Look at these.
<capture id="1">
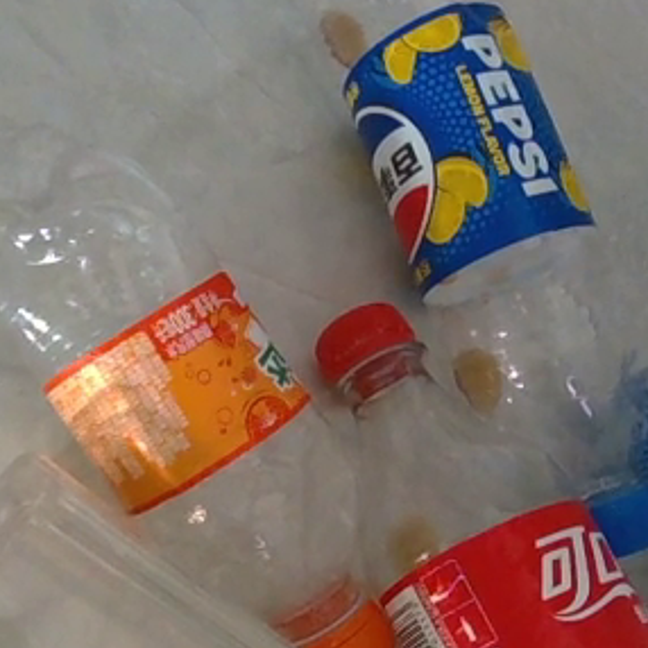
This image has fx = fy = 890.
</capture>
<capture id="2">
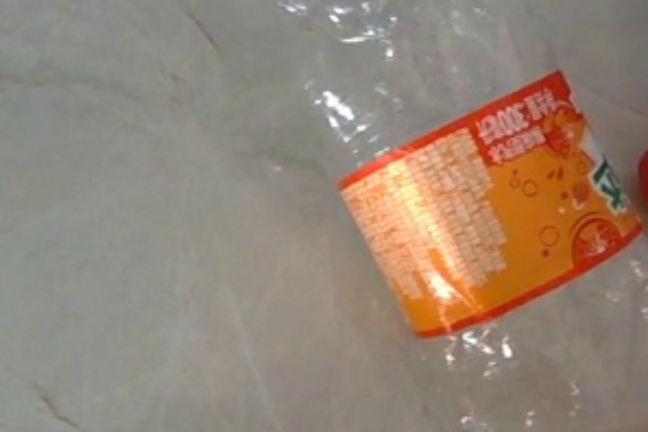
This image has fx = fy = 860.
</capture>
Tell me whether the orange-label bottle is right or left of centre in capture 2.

Right

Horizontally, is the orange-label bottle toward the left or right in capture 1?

Left

